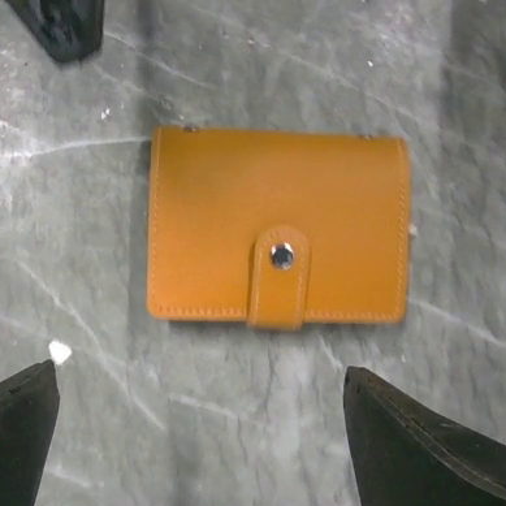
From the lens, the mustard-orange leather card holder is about 0.22 m away.
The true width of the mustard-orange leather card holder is 0.10 m.
